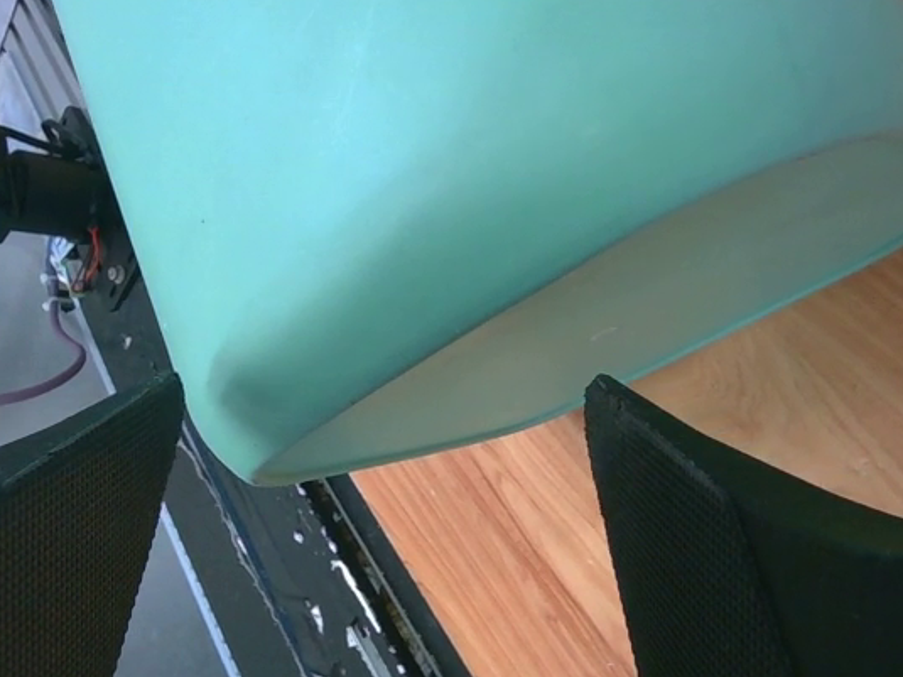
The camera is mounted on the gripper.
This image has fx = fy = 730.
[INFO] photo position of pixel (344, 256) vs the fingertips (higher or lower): Higher.
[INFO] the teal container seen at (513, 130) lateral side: Right.
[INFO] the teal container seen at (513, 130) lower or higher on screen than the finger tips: Higher.
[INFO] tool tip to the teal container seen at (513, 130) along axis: 1.0 centimetres.
